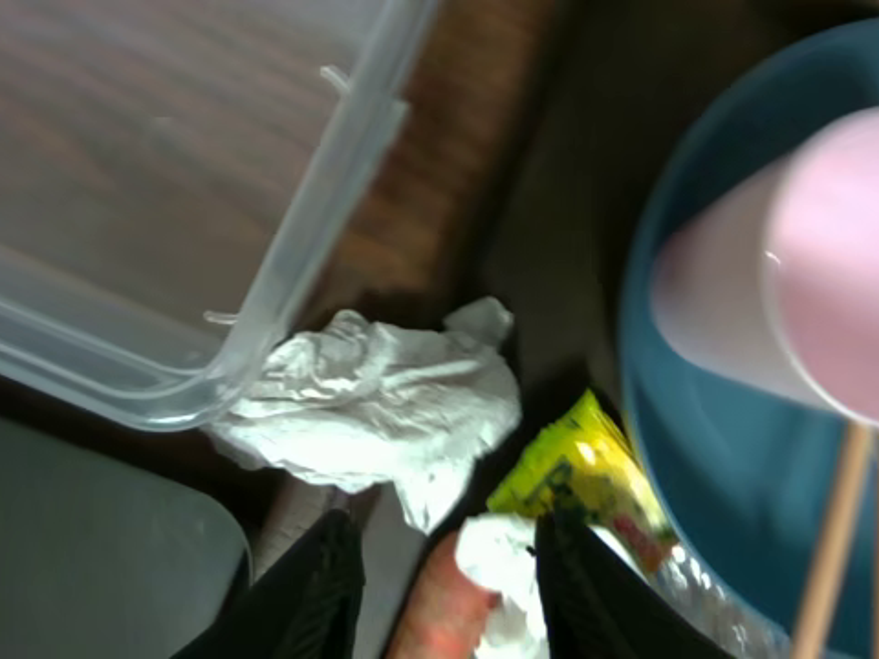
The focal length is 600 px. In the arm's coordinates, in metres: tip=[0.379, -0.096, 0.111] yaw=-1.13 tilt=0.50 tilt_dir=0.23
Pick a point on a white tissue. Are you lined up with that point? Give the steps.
White tissue: pixel (378, 403)
Where the gripper would land: (408, 456)
Offset right in the picture ≈ -0.008 m
Offset up in the picture ≈ 0.015 m
Picture right, in the arm's axes = (cos(yaw), sin(yaw)) = (cos(-1.13), sin(-1.13)) = (0.427, -0.904)
Picture up, in the arm's axes = (-sin(yaw), cos(yaw)) = (0.904, 0.427)
Move = offset right × picture right + offset up × picture up = -0.008 × (0.427, -0.904) + 0.015 × (0.904, 0.427) = (0.010, 0.014) m
Goal = tip + move = (0.379, -0.096) + (0.010, 0.014) = (0.389, -0.082) m
Distance to move = √(0.010² + 0.014²) = 0.017 m
Lined up (within 0.02 m)? 0.017 < 0.02, so yes
